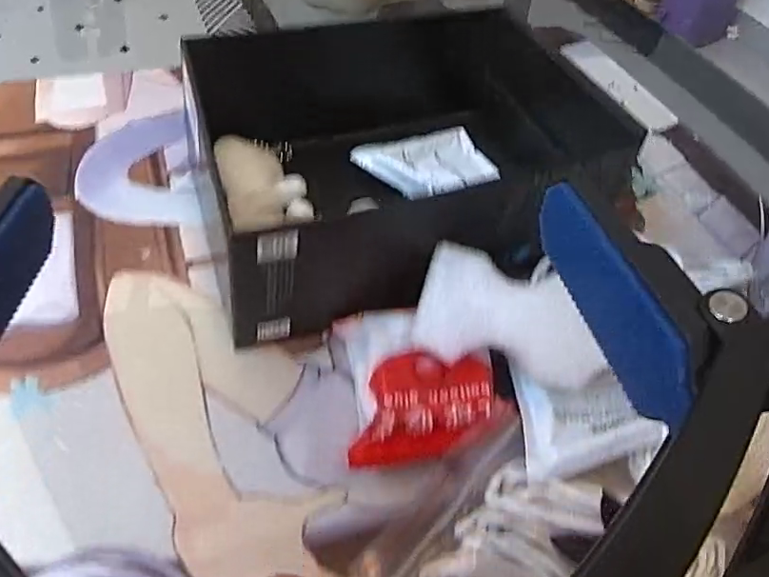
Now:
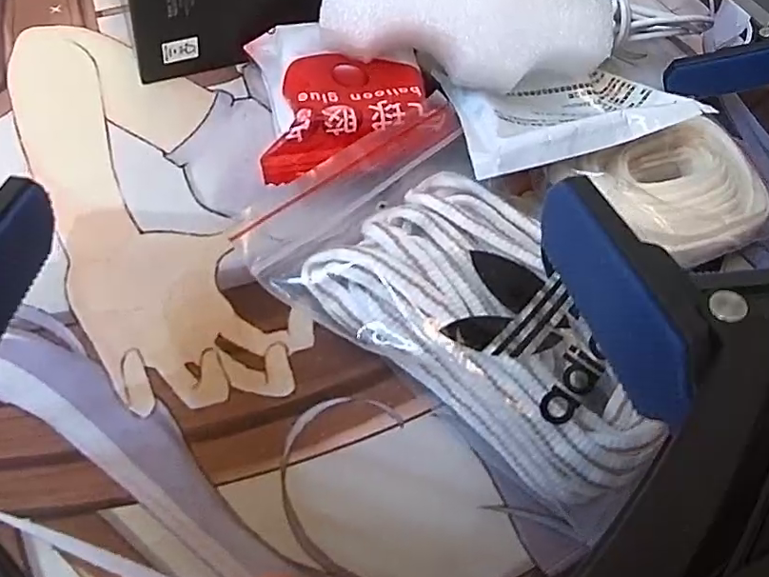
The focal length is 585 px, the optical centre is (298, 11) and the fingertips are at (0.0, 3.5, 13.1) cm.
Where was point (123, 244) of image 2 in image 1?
[223, 506]
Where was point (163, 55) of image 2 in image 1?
[257, 334]
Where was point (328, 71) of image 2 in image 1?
[411, 371]
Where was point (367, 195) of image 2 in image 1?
[449, 499]
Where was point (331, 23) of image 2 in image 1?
[421, 340]
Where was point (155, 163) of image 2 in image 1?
[250, 433]
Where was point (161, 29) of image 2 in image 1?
[258, 317]
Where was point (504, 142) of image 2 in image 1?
[558, 453]
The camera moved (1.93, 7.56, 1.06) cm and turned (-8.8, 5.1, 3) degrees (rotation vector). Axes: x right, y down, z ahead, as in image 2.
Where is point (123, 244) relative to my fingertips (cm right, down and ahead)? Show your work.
In image 1: (223, 506)
Lens distortion: too large to triangulate
Depth ≈ 15.1 cm
Right of the camera ≈ -5.0 cm
Down from the camera ≈ 6.6 cm
Offset = (right, down, depth) − fingertips = (-5.0, 6.6, 15.1) − (0.0, 3.5, 13.1) = (-5.0, 3.1, 2.0) cm
Between the fingers? no
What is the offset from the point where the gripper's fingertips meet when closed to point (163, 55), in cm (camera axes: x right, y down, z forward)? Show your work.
In image 1: (257, 334)
Lens distortion: too large to triangulate
Depth ≈ 19.9 cm
Right of the camera = (x − centre x) × depth ÷ focal length = (163 − 298) × 19.9 ÷ 585 = -4.6 cm
Down from the camera = (y − centre y) × depth ÷ focal length = (55 − 11) × 19.9 ÷ 585 = 1.5 cm
Offset = (right, down, depth) − fingertips = (-4.6, 1.5, 19.9) − (0.0, 3.5, 13.1) = (-4.6, -2.0, 6.8) cm
Between the fingers? no
